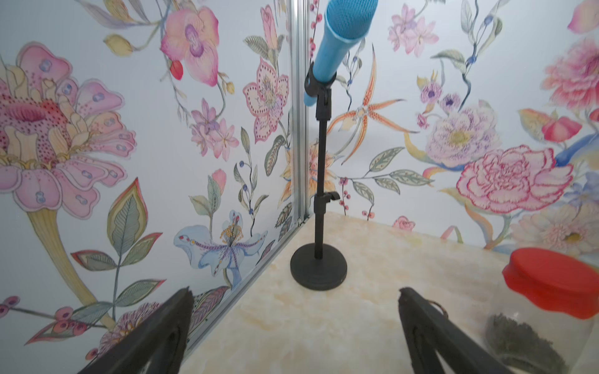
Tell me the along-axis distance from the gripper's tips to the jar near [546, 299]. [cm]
The jar near [546, 299] is 7.7 cm ahead.
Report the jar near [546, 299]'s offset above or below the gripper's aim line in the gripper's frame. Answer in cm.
It's 10.8 cm down.
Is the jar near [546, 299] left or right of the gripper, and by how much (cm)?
Best guess: 25.4 cm to the right.
